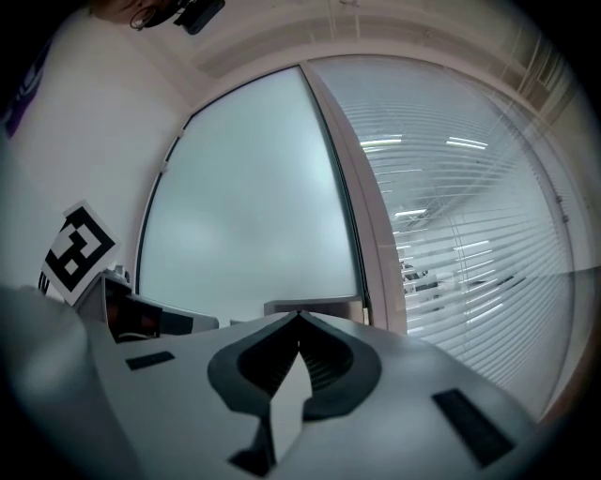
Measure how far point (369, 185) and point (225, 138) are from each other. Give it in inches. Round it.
23 in
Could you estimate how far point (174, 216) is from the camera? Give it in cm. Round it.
43 cm
